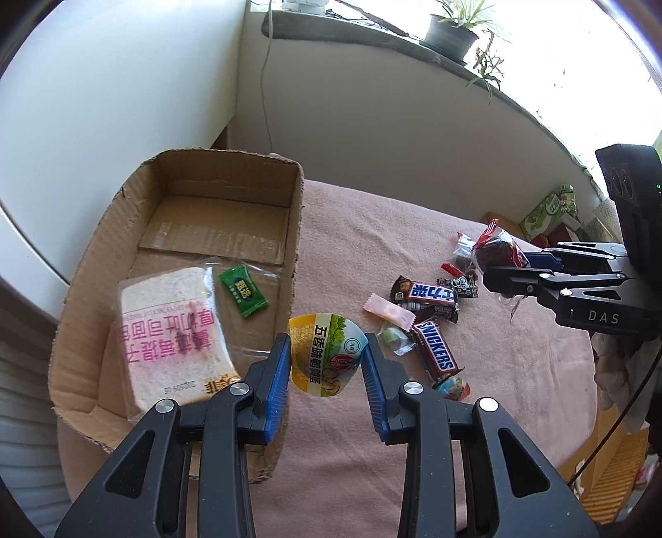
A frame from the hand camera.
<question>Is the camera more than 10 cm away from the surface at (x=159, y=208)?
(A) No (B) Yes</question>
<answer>B</answer>
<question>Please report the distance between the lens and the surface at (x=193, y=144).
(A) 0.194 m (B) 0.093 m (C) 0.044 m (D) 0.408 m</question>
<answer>D</answer>
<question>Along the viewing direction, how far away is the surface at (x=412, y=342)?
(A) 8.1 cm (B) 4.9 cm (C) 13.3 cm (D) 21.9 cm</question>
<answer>D</answer>
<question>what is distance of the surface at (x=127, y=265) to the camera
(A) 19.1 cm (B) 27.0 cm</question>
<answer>A</answer>
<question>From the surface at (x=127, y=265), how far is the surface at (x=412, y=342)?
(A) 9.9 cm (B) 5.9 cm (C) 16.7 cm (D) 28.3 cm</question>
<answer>D</answer>
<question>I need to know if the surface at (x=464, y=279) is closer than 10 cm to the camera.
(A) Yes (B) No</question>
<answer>B</answer>
